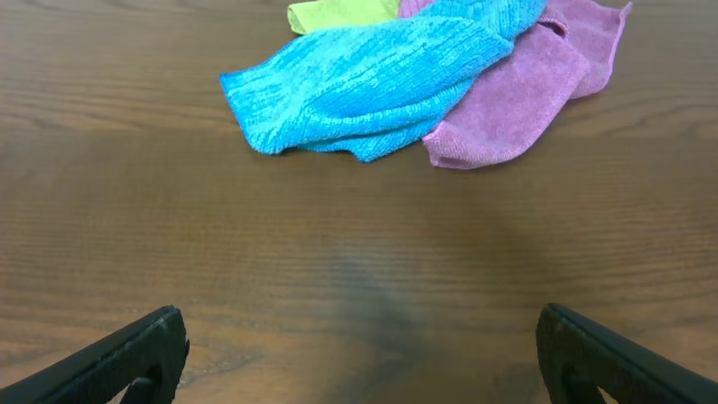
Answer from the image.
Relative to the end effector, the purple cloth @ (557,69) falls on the right.
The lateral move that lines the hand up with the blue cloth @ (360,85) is 0.002 meters to the right.
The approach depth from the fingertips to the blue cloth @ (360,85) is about 0.206 meters.
